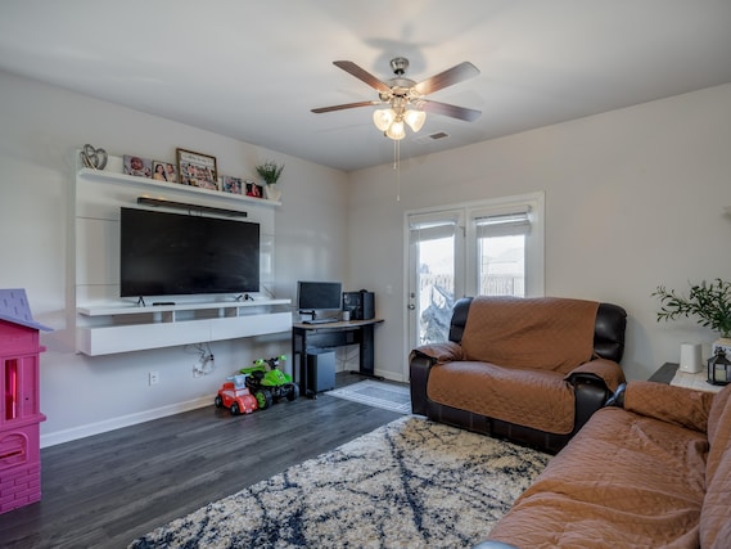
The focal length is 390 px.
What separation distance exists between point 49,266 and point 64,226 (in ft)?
1.07

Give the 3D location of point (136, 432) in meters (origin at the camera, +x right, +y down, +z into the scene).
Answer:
(-1.84, 1.28, 3.24)

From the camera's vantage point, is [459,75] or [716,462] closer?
[716,462]

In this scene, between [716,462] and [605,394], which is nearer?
[716,462]

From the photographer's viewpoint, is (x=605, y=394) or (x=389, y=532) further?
(x=605, y=394)

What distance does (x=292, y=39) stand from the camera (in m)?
2.39

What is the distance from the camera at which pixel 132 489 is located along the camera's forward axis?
240 cm

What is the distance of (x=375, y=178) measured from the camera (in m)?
5.09

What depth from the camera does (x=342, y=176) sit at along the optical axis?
5.35 metres

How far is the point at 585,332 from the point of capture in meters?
3.11

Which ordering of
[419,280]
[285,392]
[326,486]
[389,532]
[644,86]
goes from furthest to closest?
[419,280] → [285,392] → [644,86] → [326,486] → [389,532]

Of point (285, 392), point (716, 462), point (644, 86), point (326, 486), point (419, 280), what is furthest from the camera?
point (419, 280)

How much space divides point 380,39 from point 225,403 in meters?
3.26

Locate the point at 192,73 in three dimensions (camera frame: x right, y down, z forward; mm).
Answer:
(-1227, -1424, 2829)

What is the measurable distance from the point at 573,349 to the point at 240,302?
3.05 metres

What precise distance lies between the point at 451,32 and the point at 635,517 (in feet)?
8.06

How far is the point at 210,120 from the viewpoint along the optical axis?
366 centimetres

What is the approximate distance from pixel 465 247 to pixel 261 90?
98.9 inches

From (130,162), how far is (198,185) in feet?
1.90

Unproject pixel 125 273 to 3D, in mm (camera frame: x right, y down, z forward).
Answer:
(-1950, -11, 3264)

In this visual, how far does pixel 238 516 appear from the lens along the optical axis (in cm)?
206

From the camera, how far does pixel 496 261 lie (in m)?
4.02

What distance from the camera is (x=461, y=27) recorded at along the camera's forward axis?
7.33ft
